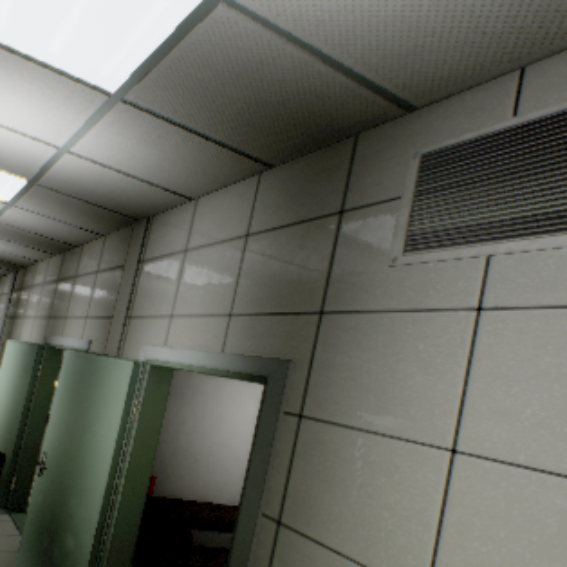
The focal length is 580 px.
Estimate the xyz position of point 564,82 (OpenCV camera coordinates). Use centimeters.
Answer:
(88, -63, 214)

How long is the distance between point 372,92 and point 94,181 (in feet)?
7.91

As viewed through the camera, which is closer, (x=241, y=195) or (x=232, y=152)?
(x=232, y=152)

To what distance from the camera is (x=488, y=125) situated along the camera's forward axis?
233cm

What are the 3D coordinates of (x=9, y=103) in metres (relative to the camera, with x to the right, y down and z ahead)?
(-1.54, -1.00, 3.14)

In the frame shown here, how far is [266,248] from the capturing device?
330cm

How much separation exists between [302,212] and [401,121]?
0.66 meters

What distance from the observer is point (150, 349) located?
411cm

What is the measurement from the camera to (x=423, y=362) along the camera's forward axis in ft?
7.27

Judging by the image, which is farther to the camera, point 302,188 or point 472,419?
point 302,188

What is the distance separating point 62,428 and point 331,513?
10.7 feet

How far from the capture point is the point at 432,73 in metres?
2.36

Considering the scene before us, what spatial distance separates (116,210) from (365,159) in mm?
2697

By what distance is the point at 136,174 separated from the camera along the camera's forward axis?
3.91 m

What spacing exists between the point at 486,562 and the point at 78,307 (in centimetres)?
513

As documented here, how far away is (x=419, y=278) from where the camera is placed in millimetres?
2355

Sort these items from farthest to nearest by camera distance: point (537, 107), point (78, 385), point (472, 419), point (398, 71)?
point (78, 385)
point (398, 71)
point (537, 107)
point (472, 419)

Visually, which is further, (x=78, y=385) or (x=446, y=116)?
(x=78, y=385)

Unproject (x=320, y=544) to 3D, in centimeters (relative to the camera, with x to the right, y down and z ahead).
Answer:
(14, 107, 232)

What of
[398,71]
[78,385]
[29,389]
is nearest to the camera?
[398,71]

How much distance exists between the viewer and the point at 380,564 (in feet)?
6.82

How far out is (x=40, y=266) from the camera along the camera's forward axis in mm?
8209

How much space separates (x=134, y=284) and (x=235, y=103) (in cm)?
242
